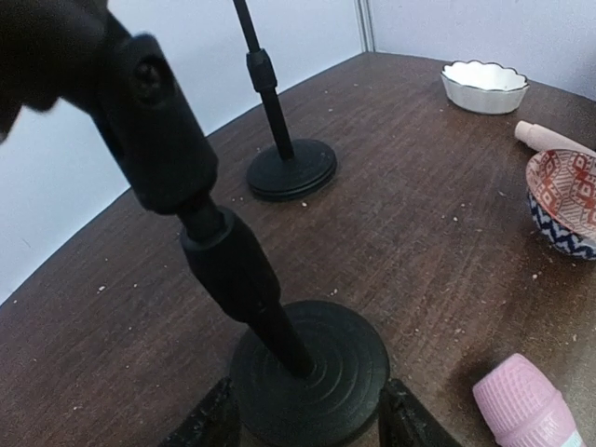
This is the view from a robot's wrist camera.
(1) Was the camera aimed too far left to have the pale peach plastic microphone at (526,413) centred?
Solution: Yes.
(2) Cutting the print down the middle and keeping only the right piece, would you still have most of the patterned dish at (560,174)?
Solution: Yes.
